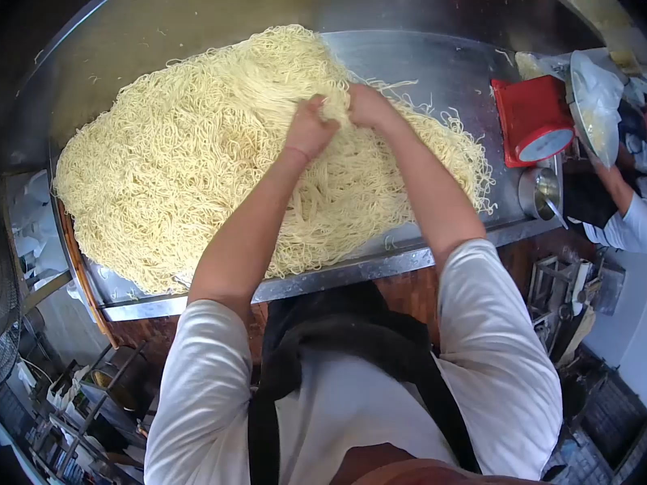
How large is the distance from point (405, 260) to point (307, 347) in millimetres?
353

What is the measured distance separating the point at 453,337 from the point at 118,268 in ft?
2.566

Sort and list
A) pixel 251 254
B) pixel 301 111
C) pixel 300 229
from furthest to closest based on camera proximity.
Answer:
pixel 300 229 > pixel 301 111 > pixel 251 254

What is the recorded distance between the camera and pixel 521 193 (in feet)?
1.860

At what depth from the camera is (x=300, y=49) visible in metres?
0.377

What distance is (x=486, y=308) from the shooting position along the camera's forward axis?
0.222 meters

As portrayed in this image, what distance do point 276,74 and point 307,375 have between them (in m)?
0.483

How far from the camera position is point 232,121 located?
443 mm

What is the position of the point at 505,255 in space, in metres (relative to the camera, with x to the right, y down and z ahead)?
(1.578, 0.112, 1.748)

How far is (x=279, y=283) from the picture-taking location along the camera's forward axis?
1.851 ft

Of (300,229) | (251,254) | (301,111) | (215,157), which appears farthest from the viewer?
(300,229)

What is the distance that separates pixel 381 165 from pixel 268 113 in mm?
246

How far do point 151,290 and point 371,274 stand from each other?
59.6cm

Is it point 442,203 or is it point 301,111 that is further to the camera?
point 301,111

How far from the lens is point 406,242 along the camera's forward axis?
58.7cm

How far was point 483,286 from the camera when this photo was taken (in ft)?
0.800

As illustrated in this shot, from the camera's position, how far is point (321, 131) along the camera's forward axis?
1.217ft

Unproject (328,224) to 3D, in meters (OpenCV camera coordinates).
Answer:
(0.011, -0.039, 0.525)

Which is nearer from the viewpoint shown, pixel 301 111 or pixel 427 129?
pixel 301 111

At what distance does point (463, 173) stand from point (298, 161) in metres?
0.412

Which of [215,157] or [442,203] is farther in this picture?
[215,157]

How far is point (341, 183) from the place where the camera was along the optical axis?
0.469 meters

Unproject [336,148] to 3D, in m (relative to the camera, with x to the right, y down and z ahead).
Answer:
(0.023, -0.169, 0.427)
